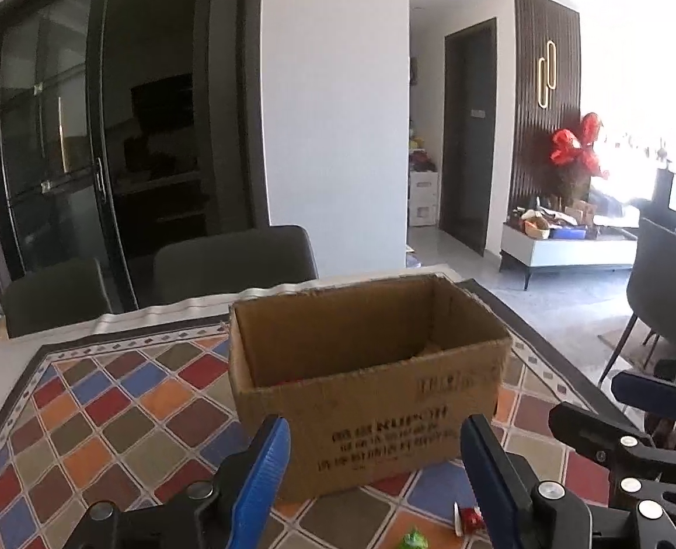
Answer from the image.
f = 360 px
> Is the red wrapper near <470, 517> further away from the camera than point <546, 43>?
no
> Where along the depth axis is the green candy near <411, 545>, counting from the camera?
0.7 ft
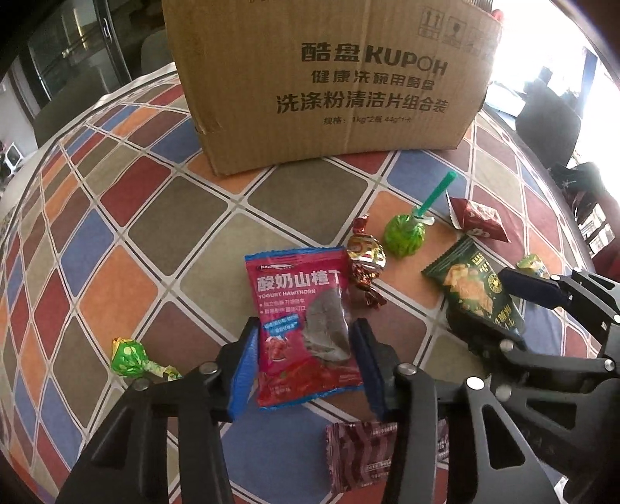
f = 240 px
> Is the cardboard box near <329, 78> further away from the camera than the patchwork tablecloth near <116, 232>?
no
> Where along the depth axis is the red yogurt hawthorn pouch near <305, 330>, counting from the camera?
0.4 ft
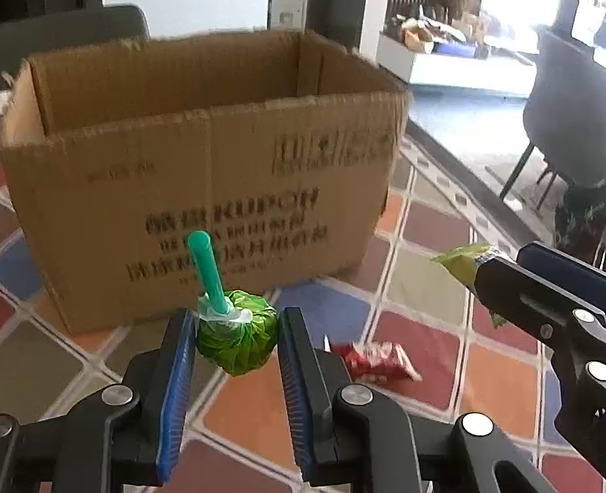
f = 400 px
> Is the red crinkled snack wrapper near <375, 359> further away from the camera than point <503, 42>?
no
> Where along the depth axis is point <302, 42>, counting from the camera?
1.0 ft
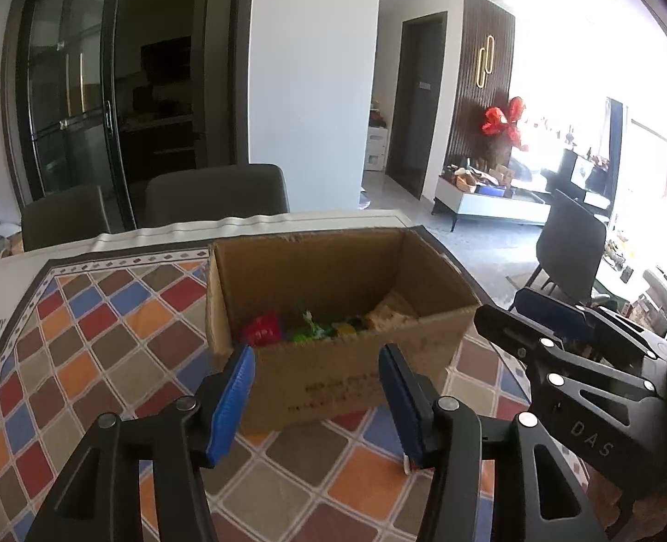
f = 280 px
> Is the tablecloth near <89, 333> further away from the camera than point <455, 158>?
no
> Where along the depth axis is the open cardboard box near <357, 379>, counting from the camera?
0.8 ft
